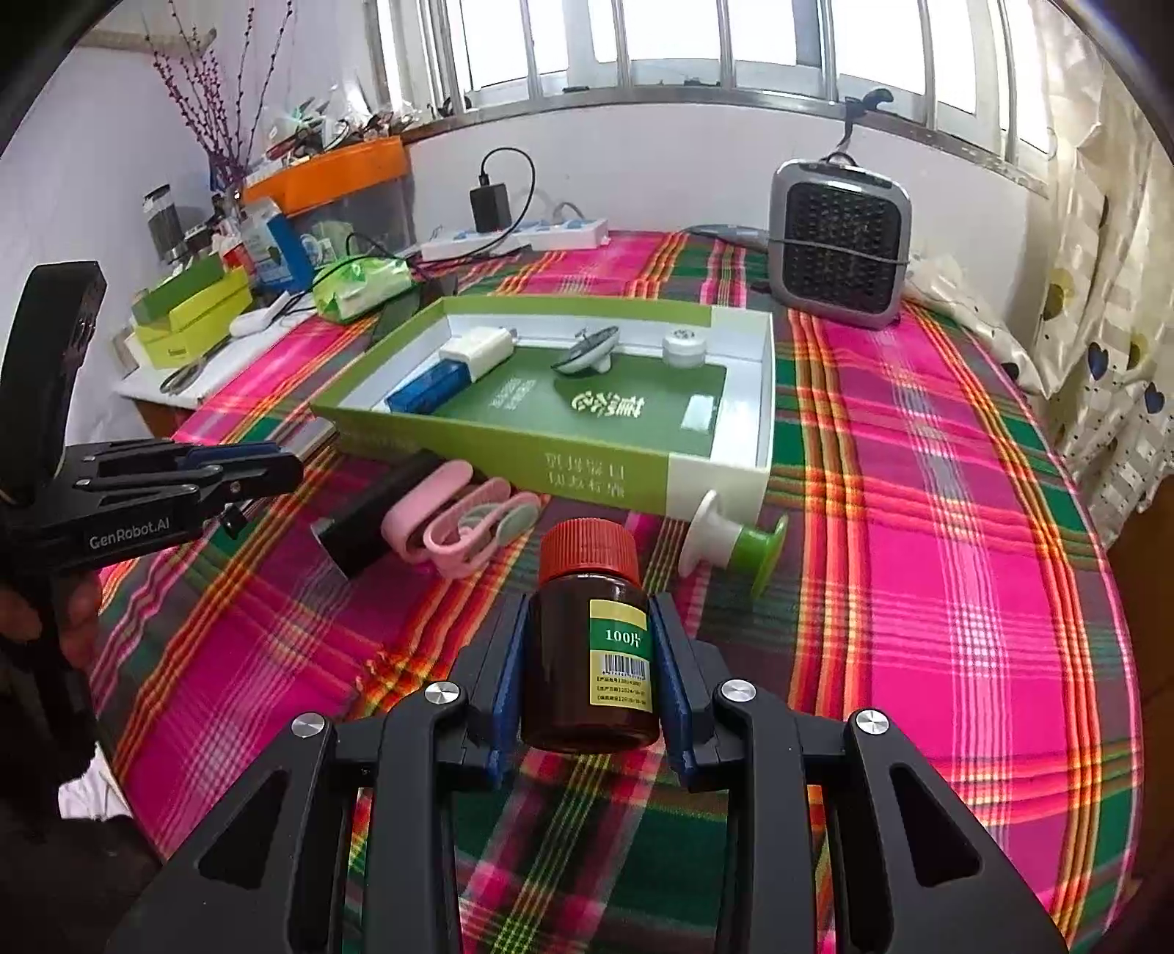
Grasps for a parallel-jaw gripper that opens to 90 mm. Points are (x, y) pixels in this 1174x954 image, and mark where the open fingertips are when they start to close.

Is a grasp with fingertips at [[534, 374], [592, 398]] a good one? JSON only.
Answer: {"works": false, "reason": "slips"}

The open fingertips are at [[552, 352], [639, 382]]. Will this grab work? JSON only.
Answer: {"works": true}

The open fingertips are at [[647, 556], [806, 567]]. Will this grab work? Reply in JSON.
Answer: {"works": true}

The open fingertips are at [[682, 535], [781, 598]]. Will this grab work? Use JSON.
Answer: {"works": true}

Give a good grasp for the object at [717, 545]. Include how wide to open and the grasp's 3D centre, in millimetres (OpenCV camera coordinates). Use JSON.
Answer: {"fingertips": [[641, 545], [815, 581]], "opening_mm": 67, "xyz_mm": [52, 26, 156]}

